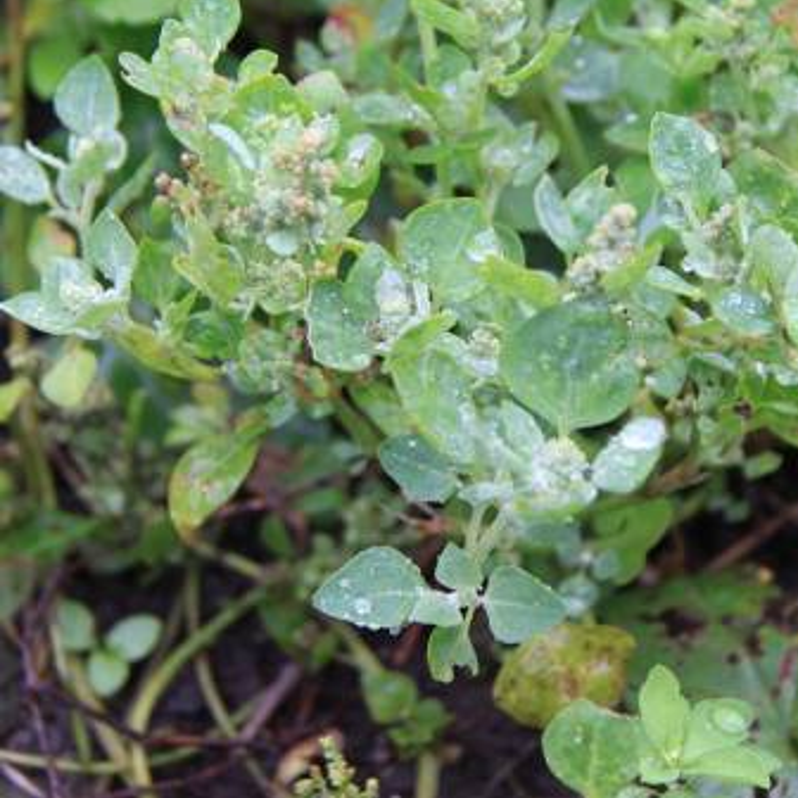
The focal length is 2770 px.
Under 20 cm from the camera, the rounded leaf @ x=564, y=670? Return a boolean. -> false
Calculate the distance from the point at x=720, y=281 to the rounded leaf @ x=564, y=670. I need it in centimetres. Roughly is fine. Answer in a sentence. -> The distance from the point at x=720, y=281 to the rounded leaf @ x=564, y=670 is 8 cm.
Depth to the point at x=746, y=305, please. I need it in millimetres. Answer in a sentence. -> The point at x=746, y=305 has a depth from the camera of 418 mm.
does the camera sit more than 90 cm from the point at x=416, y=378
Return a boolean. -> false
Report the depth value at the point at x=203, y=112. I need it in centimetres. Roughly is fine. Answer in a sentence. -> From where the picture was taken, the point at x=203, y=112 is about 43 cm away.
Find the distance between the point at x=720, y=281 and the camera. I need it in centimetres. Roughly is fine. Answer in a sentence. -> The estimated depth of the point at x=720, y=281 from the camera is 42 cm.
